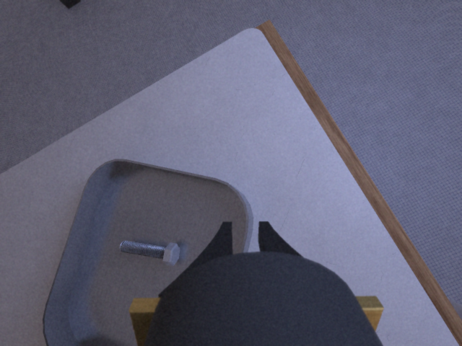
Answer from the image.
> Euclidean distance, fingertips → the bolt?
5.0 inches.
> Distance of the point at (282,77) from the gripper fingertips?
7.1 inches.
> How far must I push the gripper forward so the fingertips line up with the tray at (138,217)?
3.9 inches.
> Must the jaws be moved left so they line up with the tray?
Yes.
> Which way must you shift to be aligned with the point at (252,63): left or right?
Right.
